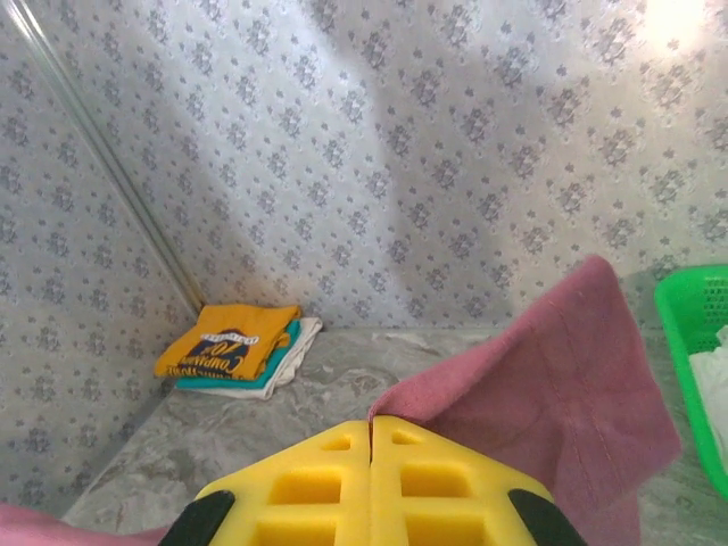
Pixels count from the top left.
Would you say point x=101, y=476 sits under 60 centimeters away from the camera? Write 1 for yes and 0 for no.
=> 0
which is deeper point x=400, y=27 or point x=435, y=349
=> point x=435, y=349
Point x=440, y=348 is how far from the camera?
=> around 79.2 centimeters
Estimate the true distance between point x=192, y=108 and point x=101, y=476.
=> around 66.9 centimeters
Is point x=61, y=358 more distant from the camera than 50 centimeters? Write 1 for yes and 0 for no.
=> 1
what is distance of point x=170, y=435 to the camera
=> around 81.6 centimeters
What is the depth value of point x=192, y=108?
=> around 77.2 centimeters
